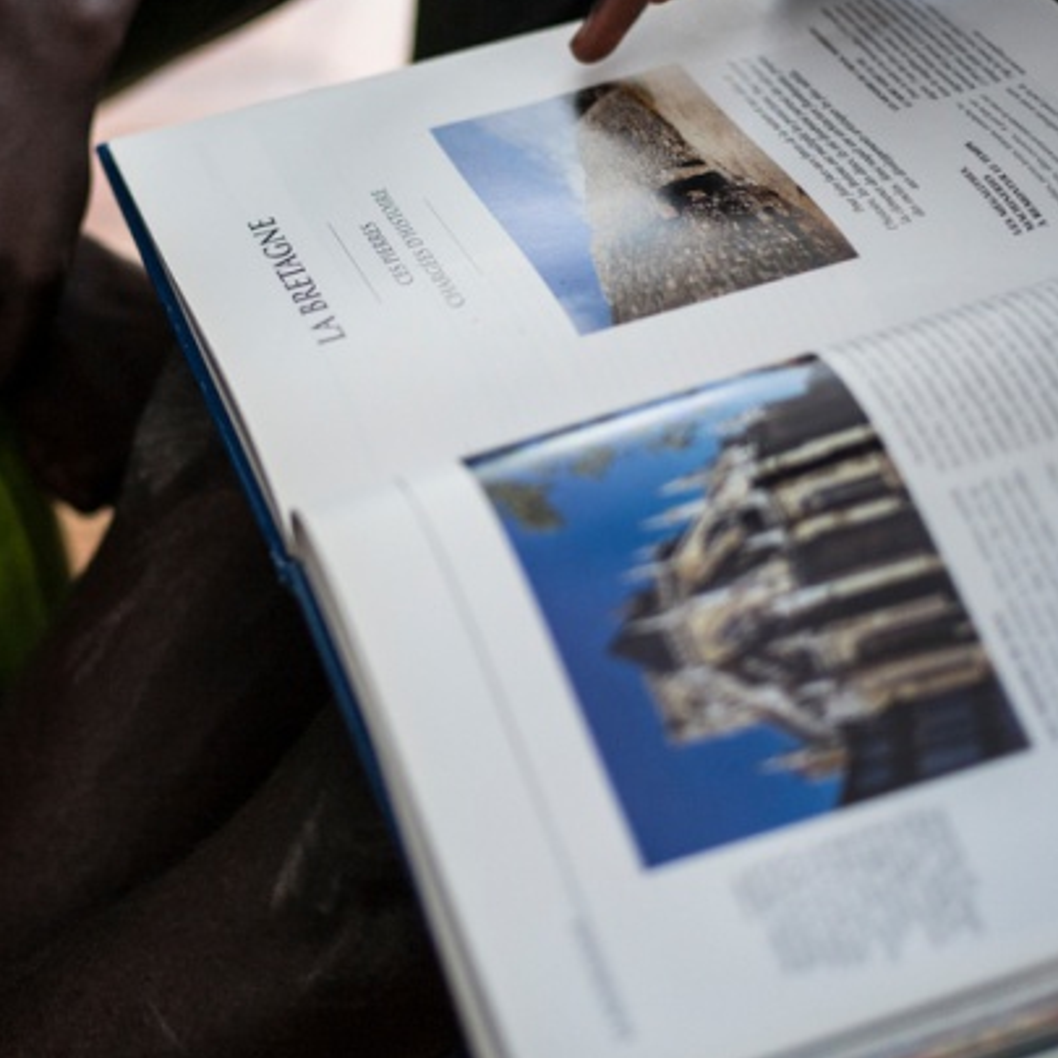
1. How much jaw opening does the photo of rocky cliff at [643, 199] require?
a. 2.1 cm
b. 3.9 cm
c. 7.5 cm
c. 7.5 cm
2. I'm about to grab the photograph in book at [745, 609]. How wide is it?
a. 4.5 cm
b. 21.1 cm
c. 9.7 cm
c. 9.7 cm
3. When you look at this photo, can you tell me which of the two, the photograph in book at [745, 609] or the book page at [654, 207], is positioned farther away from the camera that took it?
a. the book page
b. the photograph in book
a. the book page
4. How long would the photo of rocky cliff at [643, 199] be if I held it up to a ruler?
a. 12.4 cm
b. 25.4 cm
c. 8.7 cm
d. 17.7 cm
a. 12.4 cm
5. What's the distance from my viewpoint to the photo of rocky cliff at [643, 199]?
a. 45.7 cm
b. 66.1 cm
b. 66.1 cm
